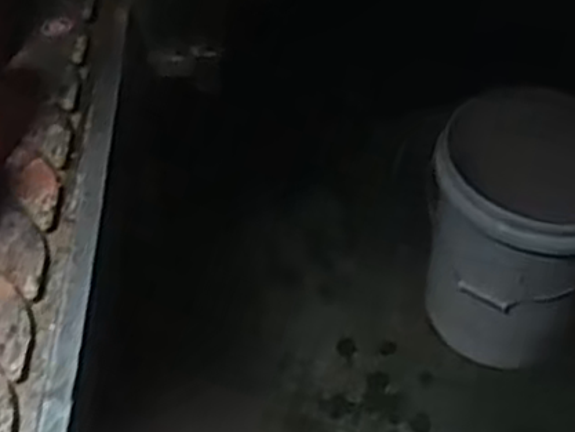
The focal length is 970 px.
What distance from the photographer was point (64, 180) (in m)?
0.899

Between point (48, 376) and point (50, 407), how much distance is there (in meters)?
0.037

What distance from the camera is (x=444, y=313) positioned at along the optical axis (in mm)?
1568

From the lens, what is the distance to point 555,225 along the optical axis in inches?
50.97

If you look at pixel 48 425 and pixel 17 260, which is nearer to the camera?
pixel 48 425

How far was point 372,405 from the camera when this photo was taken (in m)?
1.530

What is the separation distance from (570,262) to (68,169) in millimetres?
764

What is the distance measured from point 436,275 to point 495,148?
23.9 centimetres

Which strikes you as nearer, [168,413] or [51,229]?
[51,229]

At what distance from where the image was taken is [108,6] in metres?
1.078

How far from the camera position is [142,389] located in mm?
1467

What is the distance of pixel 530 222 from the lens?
1.295 m

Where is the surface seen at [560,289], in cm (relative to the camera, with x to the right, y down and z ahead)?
(39.8, 10.6, 140.9)

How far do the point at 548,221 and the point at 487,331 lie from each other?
0.908 feet

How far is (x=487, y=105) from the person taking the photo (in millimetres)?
1455

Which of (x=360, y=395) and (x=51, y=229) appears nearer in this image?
(x=51, y=229)

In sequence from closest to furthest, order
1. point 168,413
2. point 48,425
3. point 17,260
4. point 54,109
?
point 48,425
point 17,260
point 54,109
point 168,413

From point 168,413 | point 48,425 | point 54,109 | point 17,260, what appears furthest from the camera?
point 168,413

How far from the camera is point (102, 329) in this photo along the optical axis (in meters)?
1.492

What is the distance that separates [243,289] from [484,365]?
40.5cm

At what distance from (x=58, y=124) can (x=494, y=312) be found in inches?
31.04

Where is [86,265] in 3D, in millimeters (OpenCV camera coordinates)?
(-166, 40, 817)

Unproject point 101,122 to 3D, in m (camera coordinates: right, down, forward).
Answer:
(-0.181, -0.092, 0.950)
